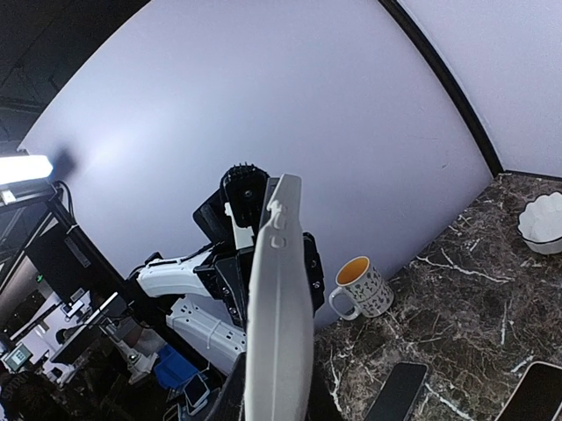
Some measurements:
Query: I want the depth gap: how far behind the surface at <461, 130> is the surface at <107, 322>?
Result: about 13.1 cm
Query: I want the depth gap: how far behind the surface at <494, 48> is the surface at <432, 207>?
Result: about 27.1 cm
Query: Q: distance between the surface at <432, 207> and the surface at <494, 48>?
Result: about 43.3 cm
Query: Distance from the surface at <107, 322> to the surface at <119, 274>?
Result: about 25.5 cm
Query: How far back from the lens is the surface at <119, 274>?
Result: about 71.3 cm
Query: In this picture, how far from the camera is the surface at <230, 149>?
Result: about 67.1 cm
